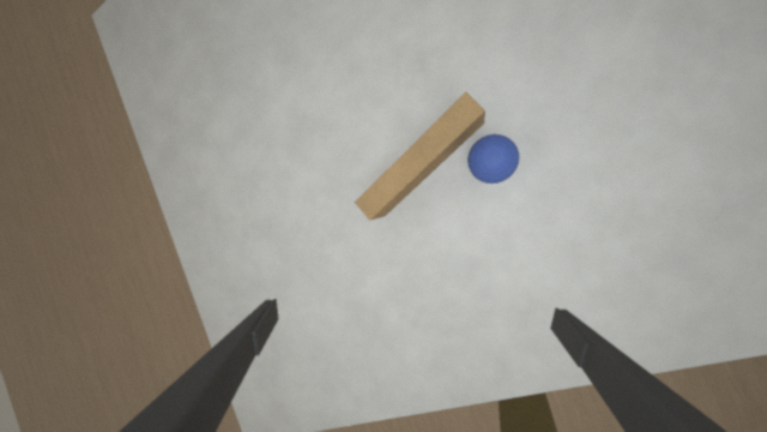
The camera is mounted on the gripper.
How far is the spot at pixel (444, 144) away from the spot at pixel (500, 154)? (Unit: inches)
2.8
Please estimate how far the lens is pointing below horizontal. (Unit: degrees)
71
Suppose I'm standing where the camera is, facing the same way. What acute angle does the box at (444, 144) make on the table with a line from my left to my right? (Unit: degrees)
43
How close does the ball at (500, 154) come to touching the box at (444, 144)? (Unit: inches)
0.6
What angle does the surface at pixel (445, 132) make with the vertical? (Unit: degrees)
90
